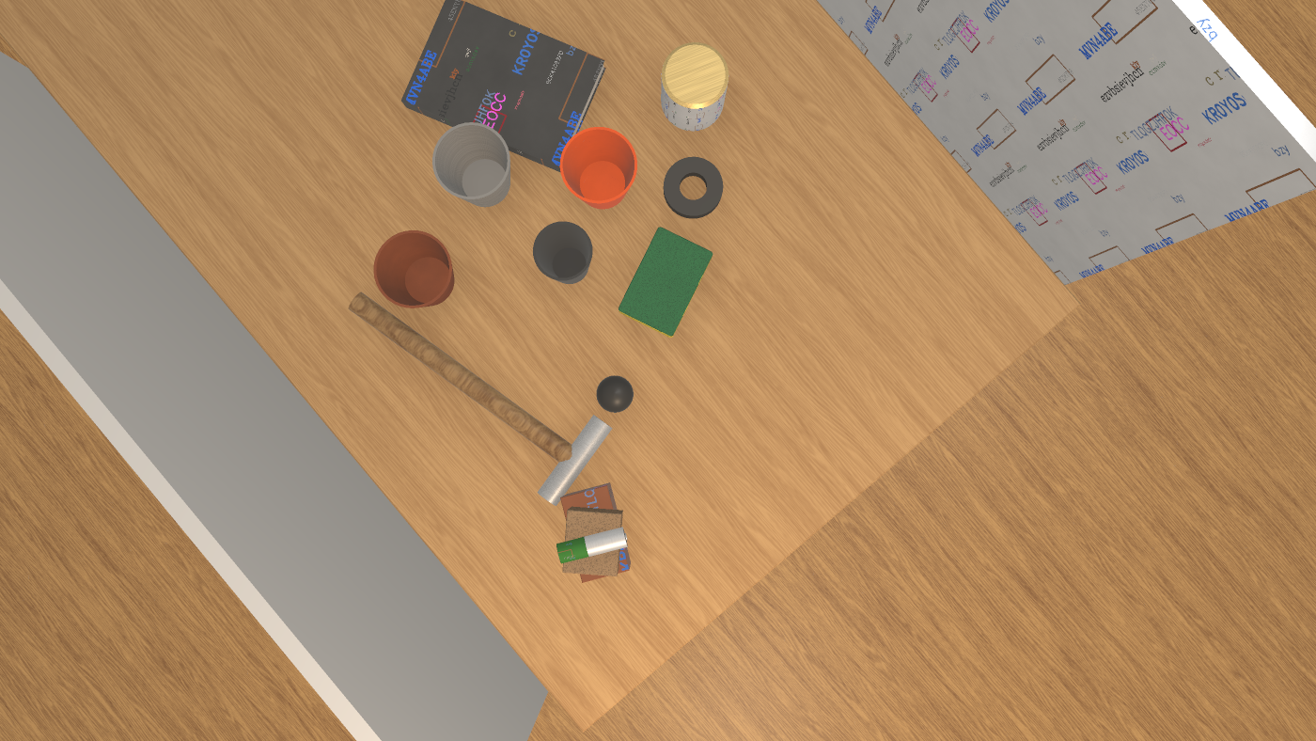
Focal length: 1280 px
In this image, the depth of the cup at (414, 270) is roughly 1.50 m.
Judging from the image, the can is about 0.10 m long.
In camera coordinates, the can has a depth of 1.40 m.
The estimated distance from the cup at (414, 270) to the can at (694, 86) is 0.39 m.
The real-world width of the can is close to 0.07 m.
